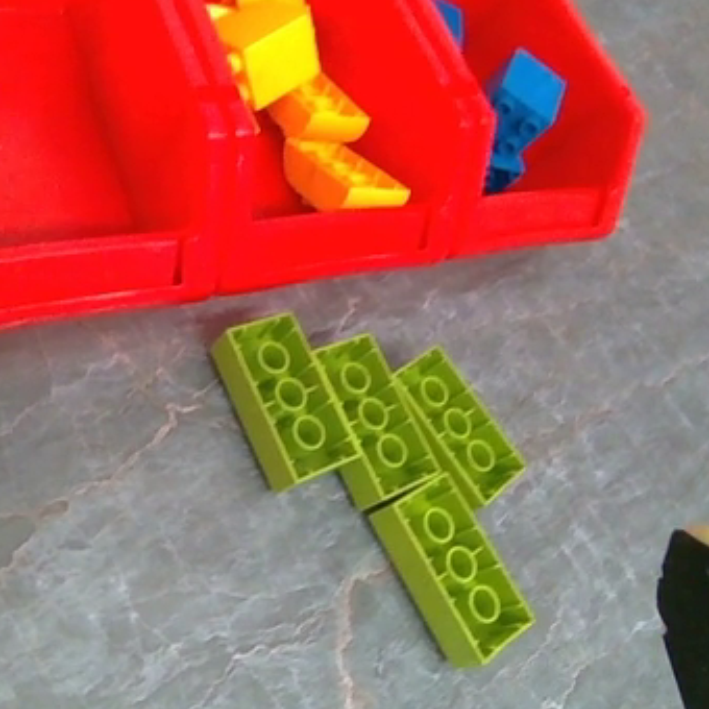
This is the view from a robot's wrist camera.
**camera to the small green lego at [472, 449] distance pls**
I'd estimate 13.7 inches.

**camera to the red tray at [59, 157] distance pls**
I'd estimate 13.8 inches.

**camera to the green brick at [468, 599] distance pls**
I'd estimate 12.0 inches.

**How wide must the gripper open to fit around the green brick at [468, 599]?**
1.5 inches, roughly.

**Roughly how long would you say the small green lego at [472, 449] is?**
2.5 inches or so.

